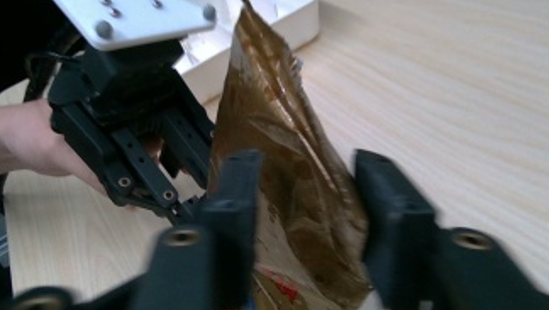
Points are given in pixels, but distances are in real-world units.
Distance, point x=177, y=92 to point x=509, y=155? About 23.5 centimetres.
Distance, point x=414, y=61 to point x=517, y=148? About 13.3 centimetres.
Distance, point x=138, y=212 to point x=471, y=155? About 26.9 centimetres.
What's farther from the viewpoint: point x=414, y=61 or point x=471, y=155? Point x=414, y=61.
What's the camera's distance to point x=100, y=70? About 18.0 centimetres.
